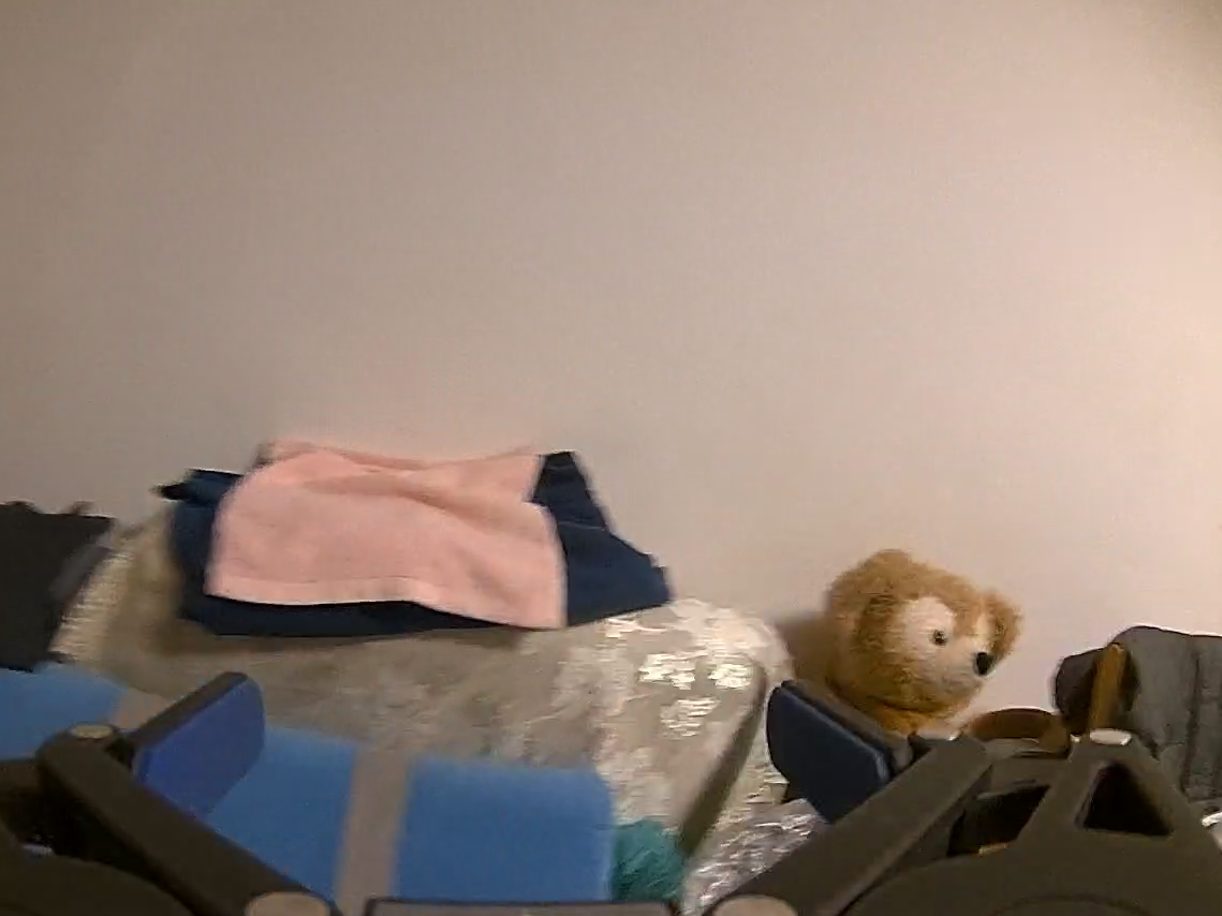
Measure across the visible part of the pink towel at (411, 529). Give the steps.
Physical size ≈ 30.6 cm
Opposite edges: (219, 511), (558, 543)
Size in pixels = √((558 - 219)² + (543 - 511)²) = 341 px
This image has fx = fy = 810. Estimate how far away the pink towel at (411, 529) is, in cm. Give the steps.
Distance = focal length · physical size / size in pixels = 810 · 30.6 / 341 = 72.7 cm
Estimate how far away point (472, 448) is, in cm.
87.7
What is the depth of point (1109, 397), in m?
0.884
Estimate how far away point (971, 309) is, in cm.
85.4
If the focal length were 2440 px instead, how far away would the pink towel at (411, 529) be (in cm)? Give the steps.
Distance = focal length · physical size / size in pixels = 2440 · 30.6 / 341 = 219.0 cm
